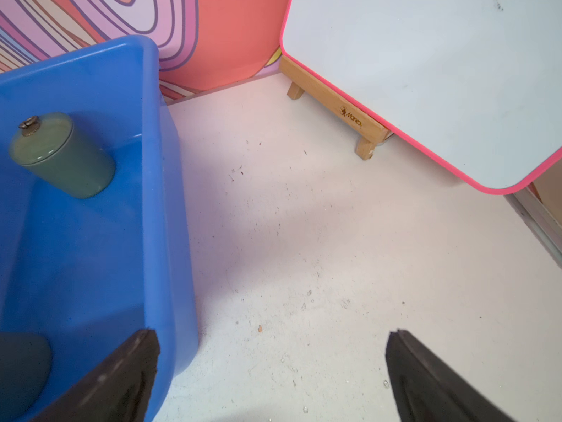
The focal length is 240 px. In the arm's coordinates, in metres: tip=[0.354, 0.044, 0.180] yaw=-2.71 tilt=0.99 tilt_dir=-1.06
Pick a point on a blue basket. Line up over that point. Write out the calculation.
Blue basket: at (66, 268)
Going straight down, the gripper lands at: (296, 351)
Gap right in the image ≈ -0.299 m
Gap up in the image ≈ 0.086 m
Image right, in the arm's axes = (cos(yaw), sin(yaw)) = (cos(-2.71), sin(-2.71)) = (-0.908, -0.418)
Image up, in the arm's axes = (-sin(yaw), cos(yaw)) = (0.418, -0.908)
Move = gap right × image right + gap up × image up = -0.299 × (-0.908, -0.418) + 0.086 × (0.418, -0.908) = (0.307, 0.047) m
Target = tip + move = (0.354, 0.044) + (0.307, 0.047) = (0.661, 0.091) m
Distance to move = √(0.307² + 0.047²) = 0.311 m
Lined up already (within 0.02 m)? 0.311 ≥ 0.02, so no
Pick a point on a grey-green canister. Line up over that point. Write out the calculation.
Grey-green canister: at (50, 147)
Going straight down, the gripper lands at: (296, 351)
Gap right in the image ≈ -0.292 m
Gap up in the image ≈ 0.200 m
Image right, in the arm's axes = (cos(yaw), sin(yaw)) = (cos(-2.71), sin(-2.71)) = (-0.908, -0.418)
Image up, in the arm's axes = (-sin(yaw), cos(yaw)) = (0.418, -0.908)
Move = gap right × image right + gap up × image up = -0.292 × (-0.908, -0.418) + 0.200 × (0.418, -0.908) = (0.349, -0.060) m
Target = tip + move = (0.354, 0.044) + (0.349, -0.060) = (0.703, -0.016) m
Distance to move = √(0.349² + (-0.060)²) = 0.354 m
Lined up already (within 0.02 m)? 0.354 ≥ 0.02, so no
